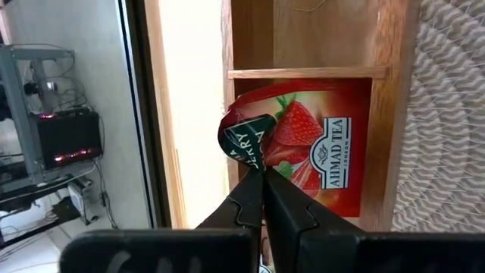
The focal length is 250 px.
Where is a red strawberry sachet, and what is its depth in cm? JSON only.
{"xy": [293, 127], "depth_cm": 10.3}
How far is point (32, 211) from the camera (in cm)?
309.9
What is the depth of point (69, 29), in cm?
232.6
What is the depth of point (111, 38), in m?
1.919
